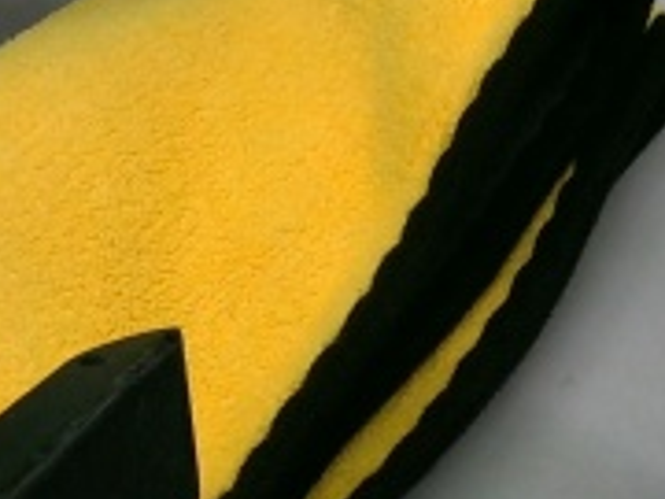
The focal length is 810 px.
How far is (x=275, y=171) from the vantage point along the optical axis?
16.8 centimetres

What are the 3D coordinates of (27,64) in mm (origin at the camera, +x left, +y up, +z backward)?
(67, 41, -199)

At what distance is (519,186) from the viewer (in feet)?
0.495

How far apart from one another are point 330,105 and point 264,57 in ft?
0.080

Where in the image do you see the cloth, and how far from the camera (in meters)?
(157, 175), 0.173 meters

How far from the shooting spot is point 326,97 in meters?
0.175

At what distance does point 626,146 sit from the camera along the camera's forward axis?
16.0cm

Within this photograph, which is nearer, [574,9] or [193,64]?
[574,9]

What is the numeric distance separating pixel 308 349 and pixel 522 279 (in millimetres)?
42

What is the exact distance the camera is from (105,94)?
188 millimetres

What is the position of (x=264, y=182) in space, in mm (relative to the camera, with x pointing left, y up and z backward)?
(13, 13, -167)

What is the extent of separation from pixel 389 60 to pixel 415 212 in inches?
1.65

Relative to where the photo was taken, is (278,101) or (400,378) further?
(278,101)

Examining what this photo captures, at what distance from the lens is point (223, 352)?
0.476 feet

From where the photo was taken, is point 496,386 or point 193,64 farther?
point 193,64

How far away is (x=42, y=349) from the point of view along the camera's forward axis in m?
0.144

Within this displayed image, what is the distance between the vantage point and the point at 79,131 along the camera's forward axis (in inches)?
7.15

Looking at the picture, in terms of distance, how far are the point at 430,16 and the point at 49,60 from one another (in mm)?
88
